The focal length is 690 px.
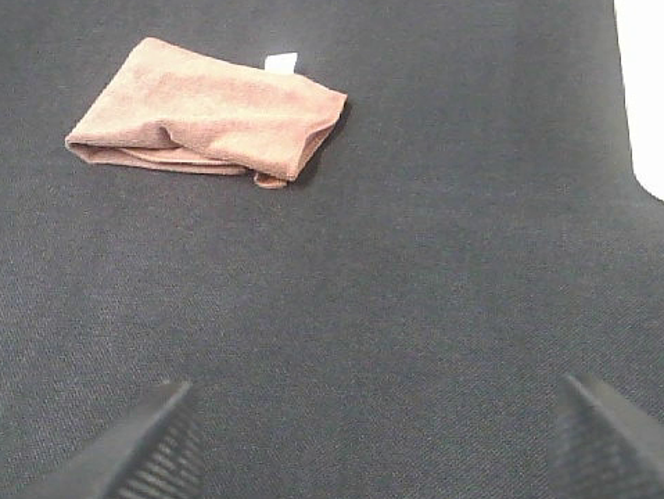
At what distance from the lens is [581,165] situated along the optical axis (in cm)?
48.9

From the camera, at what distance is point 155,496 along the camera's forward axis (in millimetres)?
99

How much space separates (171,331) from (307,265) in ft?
0.309

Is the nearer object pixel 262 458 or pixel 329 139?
pixel 262 458

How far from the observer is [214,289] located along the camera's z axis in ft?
1.480

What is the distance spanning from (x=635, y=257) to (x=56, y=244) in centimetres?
38.6

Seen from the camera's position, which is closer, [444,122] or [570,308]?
[570,308]

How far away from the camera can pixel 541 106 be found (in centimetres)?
53.4

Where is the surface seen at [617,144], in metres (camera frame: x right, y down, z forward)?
(0.208, -0.076, 0.498)

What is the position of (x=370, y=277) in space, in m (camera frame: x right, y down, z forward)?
(0.025, 0.018, 0.444)

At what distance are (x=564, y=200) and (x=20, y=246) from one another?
37.6 centimetres

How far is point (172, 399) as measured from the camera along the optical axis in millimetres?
108

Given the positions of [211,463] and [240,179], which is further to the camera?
[240,179]

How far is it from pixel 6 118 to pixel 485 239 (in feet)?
1.320

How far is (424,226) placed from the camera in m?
0.467

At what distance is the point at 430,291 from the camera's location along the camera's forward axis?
432mm

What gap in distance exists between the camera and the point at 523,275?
433mm

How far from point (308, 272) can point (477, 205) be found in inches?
4.97

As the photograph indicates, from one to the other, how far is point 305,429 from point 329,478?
0.031 metres

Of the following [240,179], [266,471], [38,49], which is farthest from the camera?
[38,49]

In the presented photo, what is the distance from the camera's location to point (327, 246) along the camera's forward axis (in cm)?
46.5

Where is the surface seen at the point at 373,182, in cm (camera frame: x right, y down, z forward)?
(3.0, -4.9, 49.8)

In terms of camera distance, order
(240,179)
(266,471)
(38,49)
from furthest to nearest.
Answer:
(38,49)
(240,179)
(266,471)
